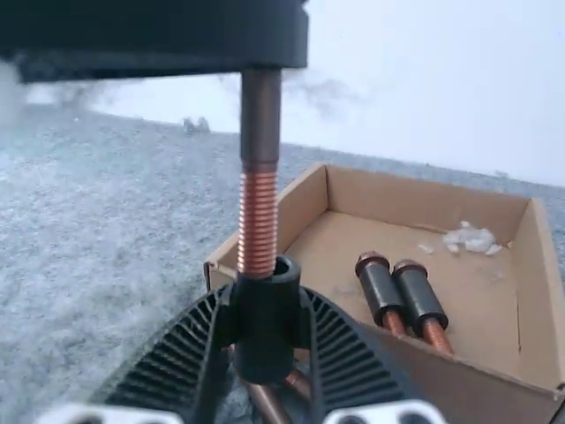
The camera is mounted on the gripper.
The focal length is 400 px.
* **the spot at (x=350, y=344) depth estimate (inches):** 3.7
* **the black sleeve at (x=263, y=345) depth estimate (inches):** 4.4
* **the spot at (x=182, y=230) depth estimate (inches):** 11.6
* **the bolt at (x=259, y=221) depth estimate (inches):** 4.1
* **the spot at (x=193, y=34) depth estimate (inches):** 2.6
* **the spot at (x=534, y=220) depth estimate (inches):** 8.9
